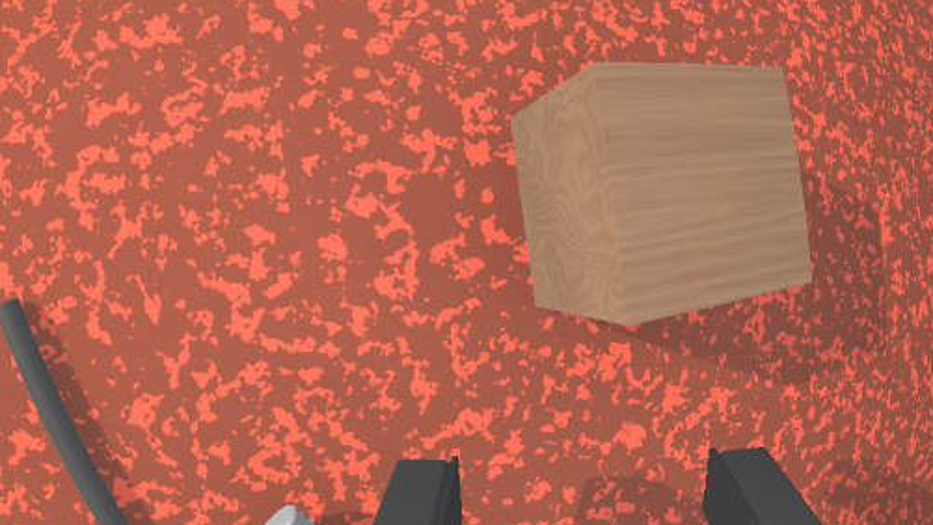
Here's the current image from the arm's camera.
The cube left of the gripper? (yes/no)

no

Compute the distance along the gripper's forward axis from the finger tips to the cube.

0.3 inches

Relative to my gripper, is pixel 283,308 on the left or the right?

left

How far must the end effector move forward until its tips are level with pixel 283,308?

1.0 inches

